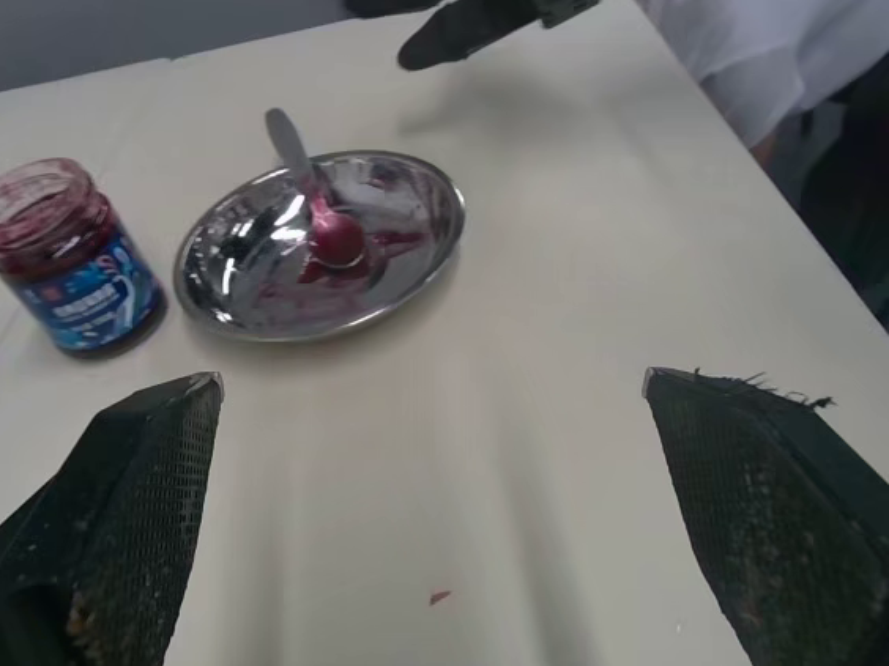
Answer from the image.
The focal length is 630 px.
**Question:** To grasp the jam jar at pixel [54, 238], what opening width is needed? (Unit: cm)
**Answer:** Just about 5.2 cm.

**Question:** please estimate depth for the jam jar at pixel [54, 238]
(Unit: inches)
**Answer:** About 10.0 in from the camera.

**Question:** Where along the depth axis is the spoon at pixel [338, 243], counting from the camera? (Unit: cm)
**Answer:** I'd estimate 30.2 cm.

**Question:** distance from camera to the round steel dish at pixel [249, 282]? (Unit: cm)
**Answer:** That's 31.0 cm.

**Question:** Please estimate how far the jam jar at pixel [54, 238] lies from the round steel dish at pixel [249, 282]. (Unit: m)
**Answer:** Approximately 0.089 m.

